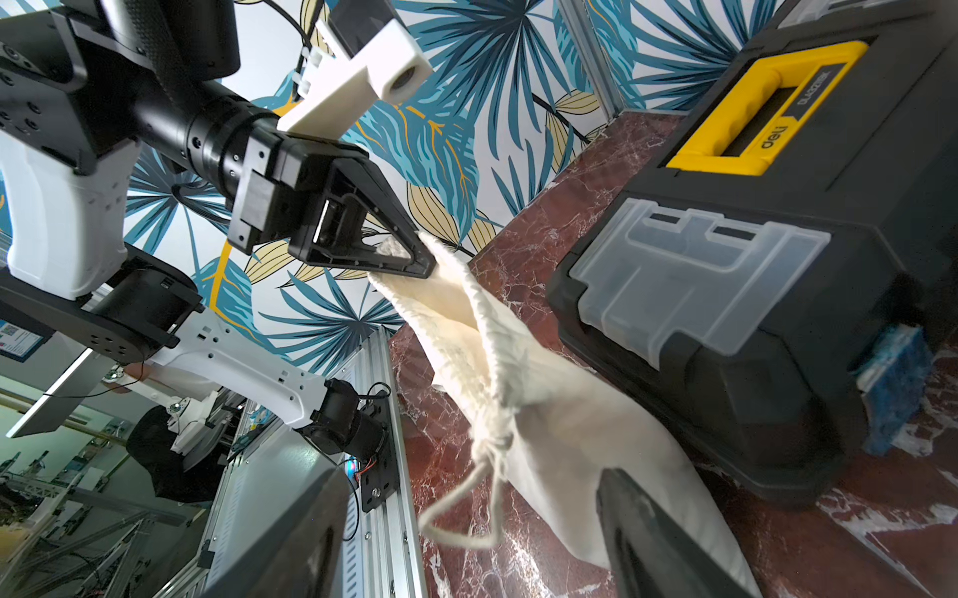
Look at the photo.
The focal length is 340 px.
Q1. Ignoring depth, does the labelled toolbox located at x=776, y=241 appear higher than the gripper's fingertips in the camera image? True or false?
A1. true

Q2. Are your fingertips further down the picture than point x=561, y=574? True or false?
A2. false

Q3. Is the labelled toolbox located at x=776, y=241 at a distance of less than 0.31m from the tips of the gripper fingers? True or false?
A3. true

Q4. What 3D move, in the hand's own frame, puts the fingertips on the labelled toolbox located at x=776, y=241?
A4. right by 0.171m, up by 0.028m, forward by 0.121m

